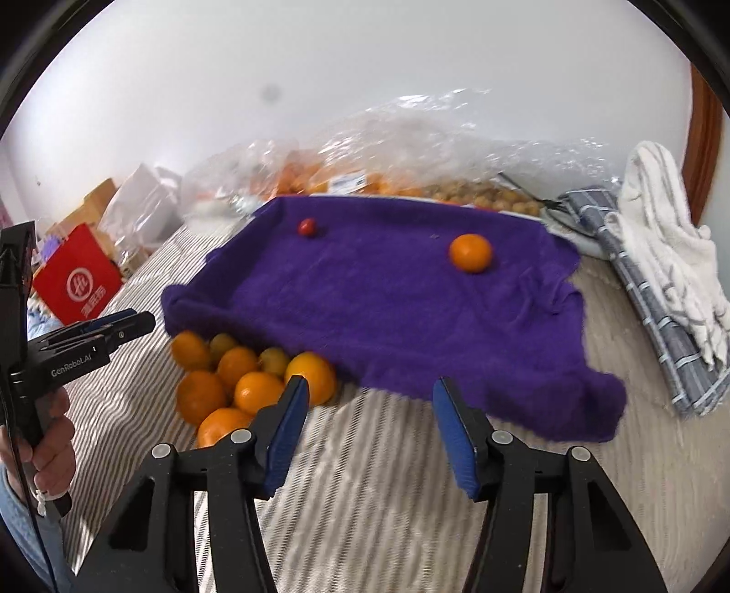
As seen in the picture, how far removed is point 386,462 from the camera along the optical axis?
0.150m

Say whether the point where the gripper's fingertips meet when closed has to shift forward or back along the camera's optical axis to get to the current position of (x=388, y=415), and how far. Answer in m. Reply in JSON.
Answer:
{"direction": "forward", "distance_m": 0.043}

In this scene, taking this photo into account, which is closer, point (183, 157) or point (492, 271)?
point (492, 271)

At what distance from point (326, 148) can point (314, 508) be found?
45.5cm

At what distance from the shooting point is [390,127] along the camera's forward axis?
350 millimetres

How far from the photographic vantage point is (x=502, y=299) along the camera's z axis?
0.226 metres

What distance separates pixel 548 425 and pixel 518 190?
315mm

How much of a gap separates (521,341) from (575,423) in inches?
3.03

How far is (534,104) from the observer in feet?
0.930

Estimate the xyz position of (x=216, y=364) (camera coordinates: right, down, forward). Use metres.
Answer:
(-0.119, 0.042, 0.193)

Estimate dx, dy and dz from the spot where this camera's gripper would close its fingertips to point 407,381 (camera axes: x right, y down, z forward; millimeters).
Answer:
(22, 8, 42)

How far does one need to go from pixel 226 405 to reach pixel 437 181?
34.8 cm

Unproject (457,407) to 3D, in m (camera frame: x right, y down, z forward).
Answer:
(0.029, 0.032, 0.086)

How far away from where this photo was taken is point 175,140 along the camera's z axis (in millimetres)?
452

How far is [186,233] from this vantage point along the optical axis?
1.308ft

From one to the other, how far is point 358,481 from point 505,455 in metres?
0.109

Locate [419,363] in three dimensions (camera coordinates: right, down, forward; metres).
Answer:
(0.028, 0.030, 0.158)

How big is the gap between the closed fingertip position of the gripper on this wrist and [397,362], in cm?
3.7

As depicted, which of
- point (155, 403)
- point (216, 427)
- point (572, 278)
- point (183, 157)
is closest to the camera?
point (216, 427)

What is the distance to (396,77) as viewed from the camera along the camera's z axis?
0.315m

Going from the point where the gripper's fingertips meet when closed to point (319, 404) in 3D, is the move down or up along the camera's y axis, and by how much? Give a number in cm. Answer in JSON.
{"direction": "down", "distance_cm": 2.5}

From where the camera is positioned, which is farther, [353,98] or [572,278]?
[353,98]

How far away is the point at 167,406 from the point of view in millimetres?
180

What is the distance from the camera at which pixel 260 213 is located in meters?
0.324

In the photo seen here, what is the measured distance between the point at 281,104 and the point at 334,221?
27.9 centimetres

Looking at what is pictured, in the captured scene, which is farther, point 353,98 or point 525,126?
point 353,98

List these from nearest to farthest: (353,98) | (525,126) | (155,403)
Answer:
1. (155,403)
2. (525,126)
3. (353,98)
